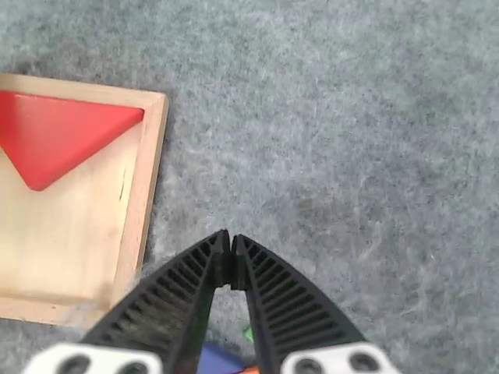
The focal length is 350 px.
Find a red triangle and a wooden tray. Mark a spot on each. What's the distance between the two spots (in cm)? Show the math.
Red triangle: at (49, 134), depth ≈ 18.0 cm
Wooden tray: at (73, 235), depth ≈ 18.1 cm
Gap across the image ≈ 5.3 cm
Depth gap = 18.1 − 18.0 = 0.1 cm
Total distance = √(gap across the image² + depth gap²) = √(5.3² + 0.1²) = 5.3 cm
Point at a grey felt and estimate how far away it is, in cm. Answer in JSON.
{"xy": [333, 132], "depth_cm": 19.5}
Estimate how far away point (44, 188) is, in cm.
18.2
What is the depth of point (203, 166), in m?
0.189
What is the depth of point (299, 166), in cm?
19.1
